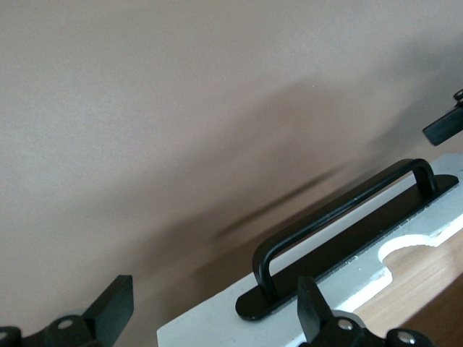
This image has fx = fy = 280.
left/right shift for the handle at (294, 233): right by 5.2cm
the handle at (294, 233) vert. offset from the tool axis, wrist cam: up by 2.1cm
